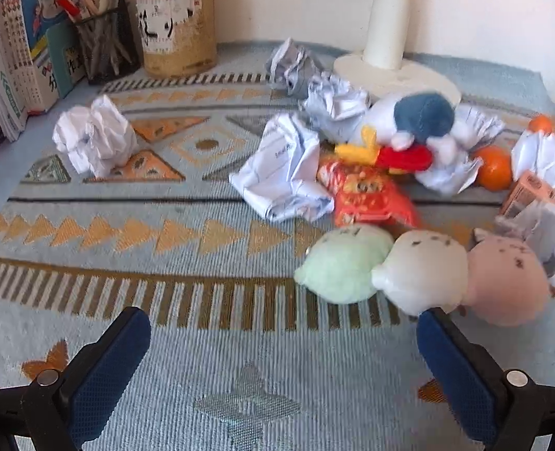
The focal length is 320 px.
Q1. Check whether the surface at column 156, row 185 lies at a greater depth than the surface at column 107, row 443. Answer yes or no.
A1. Yes.

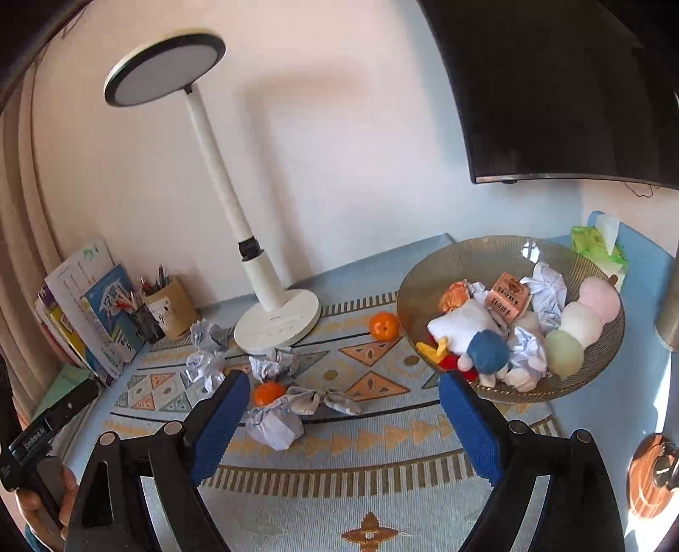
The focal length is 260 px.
Q2. Check whether the surface at column 446, row 228 lies at a greater depth than the surface at column 394, row 321. Answer yes or no.
A2. Yes.

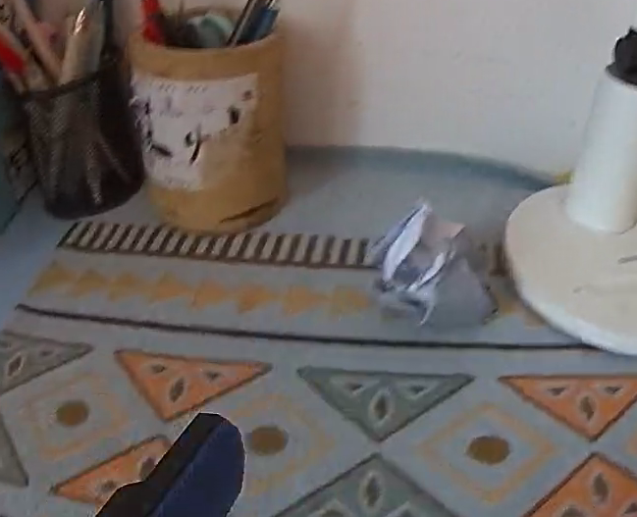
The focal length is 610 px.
Q3. Check whether the surface at column 223, row 208 lies at a greater depth than the surface at column 224, row 433. Answer yes or no.
A3. Yes.

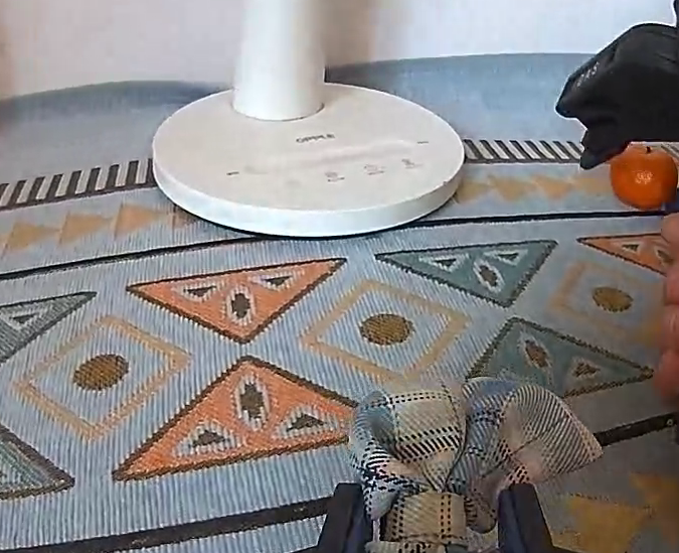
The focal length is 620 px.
Q4. Check whether the surface at column 597, row 520 lies at a greater depth than the surface at column 381, row 254. Answer yes or no.
A4. No.

